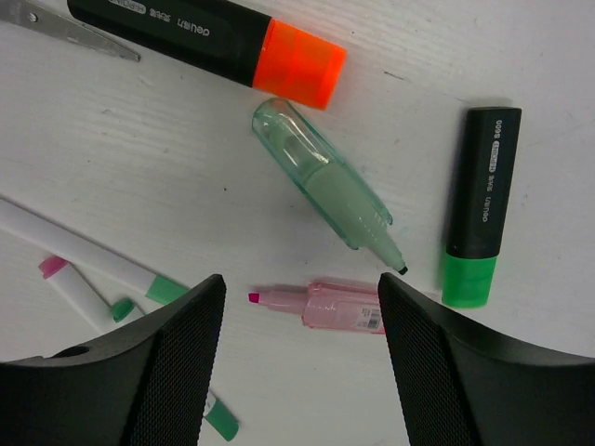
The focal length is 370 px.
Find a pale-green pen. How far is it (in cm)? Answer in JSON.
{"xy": [325, 186], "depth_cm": 16.9}
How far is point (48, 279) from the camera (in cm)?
18.3
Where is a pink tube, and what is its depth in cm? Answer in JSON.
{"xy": [339, 305], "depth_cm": 20.0}
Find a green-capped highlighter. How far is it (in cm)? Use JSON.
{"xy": [482, 214], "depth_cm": 17.7}
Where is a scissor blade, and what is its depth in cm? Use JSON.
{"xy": [65, 28], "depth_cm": 14.5}
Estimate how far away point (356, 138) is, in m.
0.172
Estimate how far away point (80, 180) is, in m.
0.173
